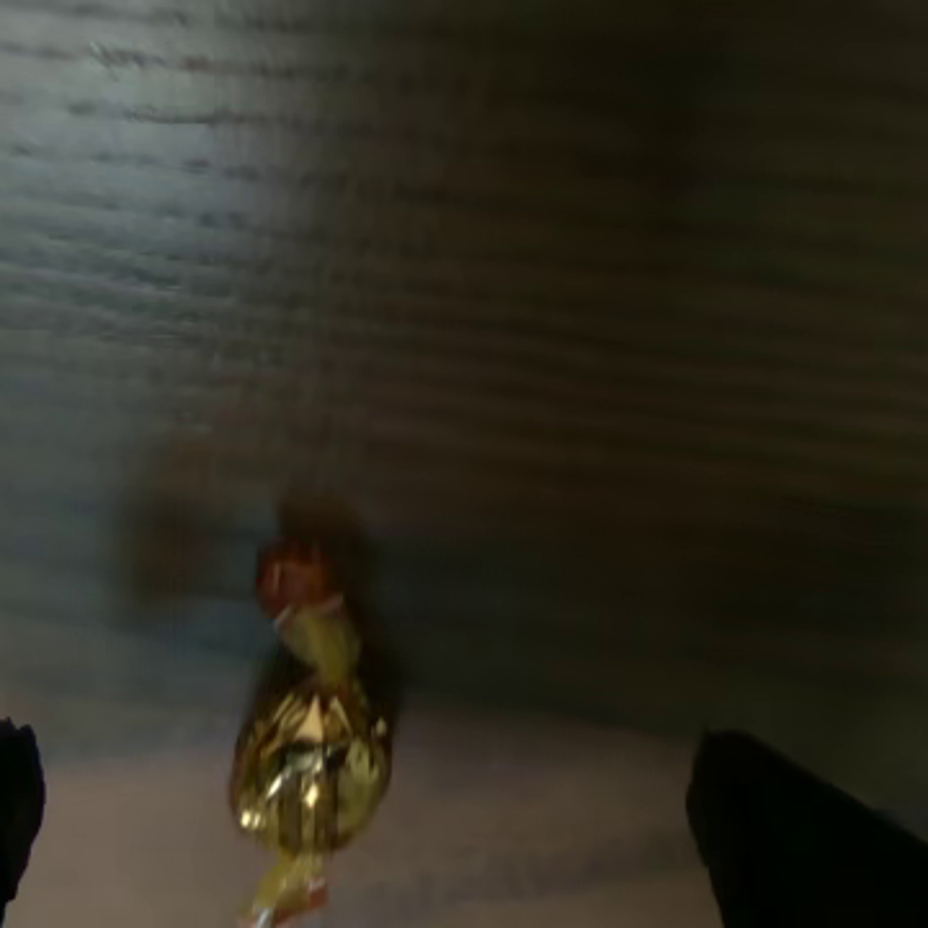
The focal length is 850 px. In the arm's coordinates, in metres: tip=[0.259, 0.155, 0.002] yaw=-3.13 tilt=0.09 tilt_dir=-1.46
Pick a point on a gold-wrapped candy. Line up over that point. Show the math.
Gold-wrapped candy: pixel (313, 748)
Going straight down, the gripper lands at: (378, 678)
Gap right in the picture ~ -0.008 m
Gap up in the picture ~ -0.007 m
Picture right, in the arm's axes = (cos(yaw), sin(yaw)) = (cos(-3.13), sin(-3.13)) = (-1.000, -0.012)
Picture up, in the arm's axes = (-sin(yaw), cos(yaw)) = (0.012, -1.000)
Move = gap right * picture right + gap up * picture up = -0.008 * (-1.000, -0.012) + (-0.007) * (0.012, -1.000) = (0.008, 0.007) m
New position = tip + move = (0.259, 0.155) + (0.008, 0.007) = (0.267, 0.162) m
Distance to move = sqrt(0.008**2 + 0.007**2) = 0.011 m
Lined up to begin with (within 0.02 m)? 0.011 < 0.02, so yes
